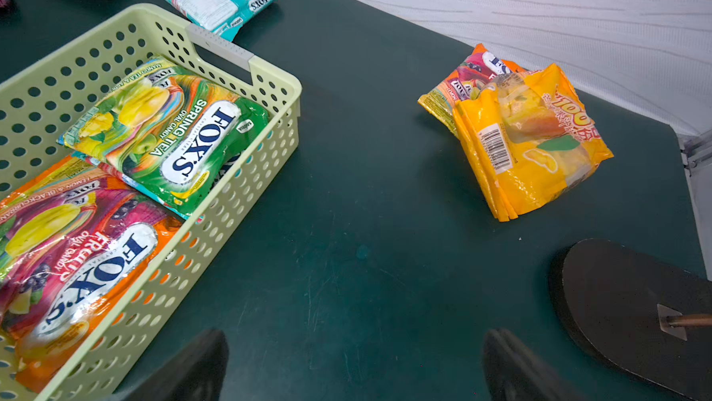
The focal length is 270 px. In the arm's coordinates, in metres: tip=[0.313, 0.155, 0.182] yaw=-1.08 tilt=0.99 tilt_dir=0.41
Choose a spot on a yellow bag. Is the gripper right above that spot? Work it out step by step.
Yellow bag: at (534, 145)
Where the gripper would land: (327, 353)
Error right in the image: about 0.215 m
Error up in the image: about 0.189 m
Image right, in the arm's axes = (cos(yaw), sin(yaw)) = (cos(-1.08), sin(-1.08)) = (0.471, -0.882)
Image up, in the arm's axes = (-sin(yaw), cos(yaw)) = (0.882, 0.471)
Move = error right * image right + error up * image up = 0.215 * (0.471, -0.882) + 0.189 * (0.882, 0.471) = (0.268, -0.101) m
New position = tip + move = (0.313, 0.155) + (0.268, -0.101) = (0.581, 0.054) m
Length of the move = sqrt(0.268^2 + (-0.101)^2) = 0.286 m
Lined up (within 0.02 m)? 0.286 >= 0.02, so no
